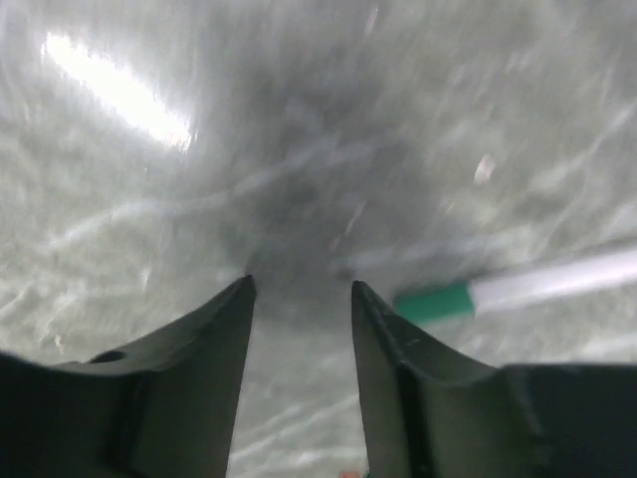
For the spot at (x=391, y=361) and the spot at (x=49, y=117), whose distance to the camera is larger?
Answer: The more distant is the spot at (x=49, y=117).
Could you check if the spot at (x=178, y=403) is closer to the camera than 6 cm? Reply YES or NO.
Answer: NO
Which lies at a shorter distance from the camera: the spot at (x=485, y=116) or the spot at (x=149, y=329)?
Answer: It looks like the spot at (x=485, y=116) is nearer.
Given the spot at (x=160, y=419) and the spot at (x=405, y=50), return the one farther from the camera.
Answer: The spot at (x=405, y=50) is deeper.
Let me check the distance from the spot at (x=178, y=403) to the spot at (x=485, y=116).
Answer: Around 12.1 cm, point to point.
